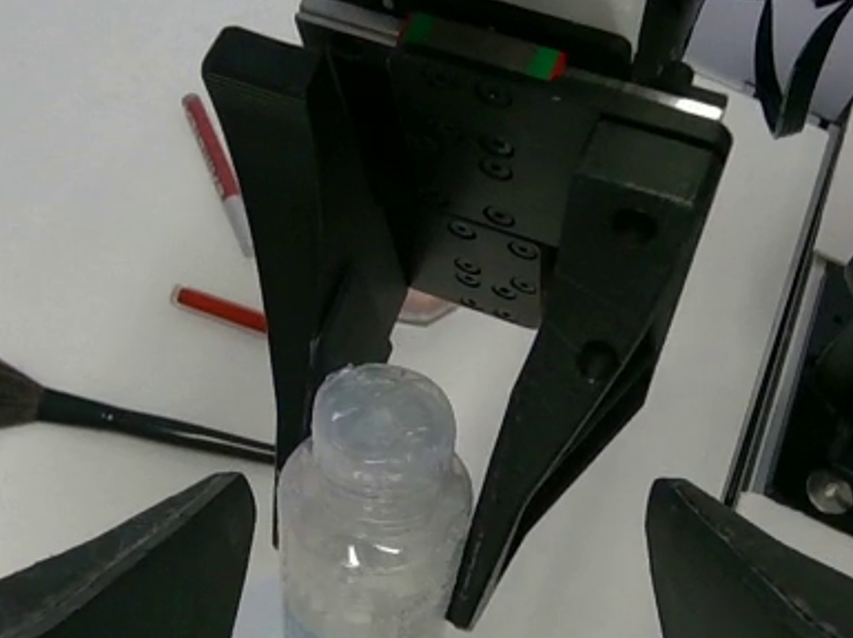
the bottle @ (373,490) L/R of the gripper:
left
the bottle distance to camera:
16 centimeters
